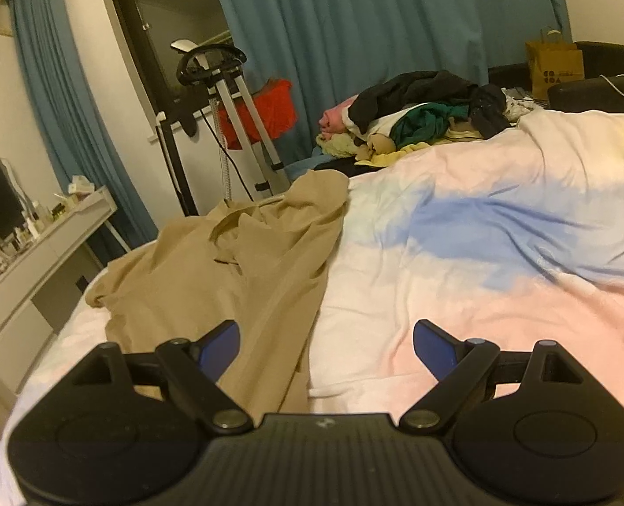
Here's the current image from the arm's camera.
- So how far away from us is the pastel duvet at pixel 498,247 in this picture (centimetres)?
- Approximately 32.3 cm.
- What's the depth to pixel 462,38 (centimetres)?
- I'd say 115.8 cm.
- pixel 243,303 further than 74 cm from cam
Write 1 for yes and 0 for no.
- 0
